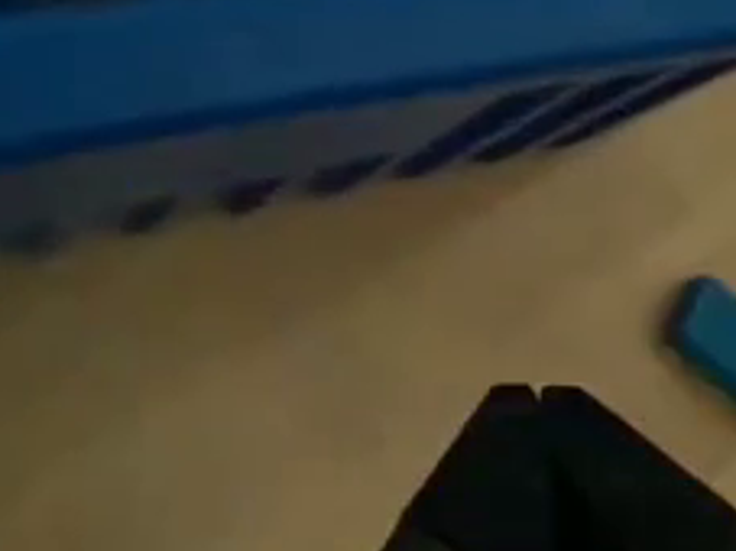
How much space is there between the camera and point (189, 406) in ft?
0.955

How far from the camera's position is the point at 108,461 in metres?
0.281

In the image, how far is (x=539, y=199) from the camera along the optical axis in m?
0.346

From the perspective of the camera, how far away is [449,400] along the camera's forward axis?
319mm

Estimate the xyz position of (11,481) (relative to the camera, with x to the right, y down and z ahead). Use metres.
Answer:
(-0.089, 0.052, 0.272)

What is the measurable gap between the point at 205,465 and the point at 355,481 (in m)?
0.043

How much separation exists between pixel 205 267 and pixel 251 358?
29mm

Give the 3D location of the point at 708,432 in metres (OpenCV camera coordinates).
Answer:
(0.116, 0.054, 0.351)

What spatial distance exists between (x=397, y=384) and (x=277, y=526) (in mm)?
54

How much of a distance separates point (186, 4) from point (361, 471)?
19.3 cm

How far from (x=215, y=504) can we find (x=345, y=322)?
6.3 centimetres

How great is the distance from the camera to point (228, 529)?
0.288 metres

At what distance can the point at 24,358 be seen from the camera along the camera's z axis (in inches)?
10.99

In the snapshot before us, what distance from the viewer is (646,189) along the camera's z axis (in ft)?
1.190

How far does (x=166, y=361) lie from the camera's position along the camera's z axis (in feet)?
0.956

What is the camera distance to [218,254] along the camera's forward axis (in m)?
0.302

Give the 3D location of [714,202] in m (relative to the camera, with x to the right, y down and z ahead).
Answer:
(0.126, -0.027, 0.373)
